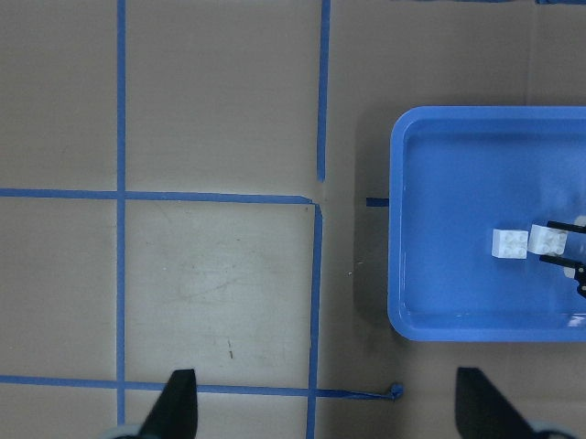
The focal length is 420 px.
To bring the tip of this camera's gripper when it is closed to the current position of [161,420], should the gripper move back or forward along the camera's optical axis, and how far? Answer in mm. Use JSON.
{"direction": "back", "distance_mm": 48}

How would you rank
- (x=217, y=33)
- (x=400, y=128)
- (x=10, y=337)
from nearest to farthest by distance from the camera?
(x=400, y=128) → (x=217, y=33) → (x=10, y=337)

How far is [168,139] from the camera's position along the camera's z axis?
0.510 metres

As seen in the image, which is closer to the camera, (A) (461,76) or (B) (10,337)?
(A) (461,76)

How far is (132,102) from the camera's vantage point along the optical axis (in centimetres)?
50.7

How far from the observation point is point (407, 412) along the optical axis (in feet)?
1.726

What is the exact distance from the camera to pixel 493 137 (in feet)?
1.623

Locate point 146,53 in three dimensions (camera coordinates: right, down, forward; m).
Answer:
(-0.179, -0.197, 0.503)

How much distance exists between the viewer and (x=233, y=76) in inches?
19.75

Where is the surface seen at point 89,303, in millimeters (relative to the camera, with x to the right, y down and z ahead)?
(-259, 105, 528)

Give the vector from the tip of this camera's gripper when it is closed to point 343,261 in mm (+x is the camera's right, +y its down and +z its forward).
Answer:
(45, -7, 353)

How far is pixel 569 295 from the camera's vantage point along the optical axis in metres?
0.507

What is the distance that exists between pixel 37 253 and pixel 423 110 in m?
0.492

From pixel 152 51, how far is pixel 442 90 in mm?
345

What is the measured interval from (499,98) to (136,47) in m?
0.431

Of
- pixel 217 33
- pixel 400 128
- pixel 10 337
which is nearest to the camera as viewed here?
pixel 400 128

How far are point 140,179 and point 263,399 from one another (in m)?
0.312

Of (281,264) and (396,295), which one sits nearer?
(396,295)

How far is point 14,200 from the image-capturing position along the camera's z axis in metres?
0.520

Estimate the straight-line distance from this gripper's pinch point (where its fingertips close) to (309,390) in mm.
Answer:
399

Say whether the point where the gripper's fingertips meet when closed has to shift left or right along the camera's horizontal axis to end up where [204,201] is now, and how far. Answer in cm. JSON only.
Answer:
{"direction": "left", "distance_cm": 12.4}

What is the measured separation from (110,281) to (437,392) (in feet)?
1.403

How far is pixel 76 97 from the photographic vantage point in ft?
1.669

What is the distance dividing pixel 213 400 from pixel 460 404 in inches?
17.88

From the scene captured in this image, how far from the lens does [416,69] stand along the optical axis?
1.620 ft

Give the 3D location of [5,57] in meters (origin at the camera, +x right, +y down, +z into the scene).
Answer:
(-0.352, -0.195, 0.507)

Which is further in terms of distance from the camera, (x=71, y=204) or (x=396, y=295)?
(x=71, y=204)
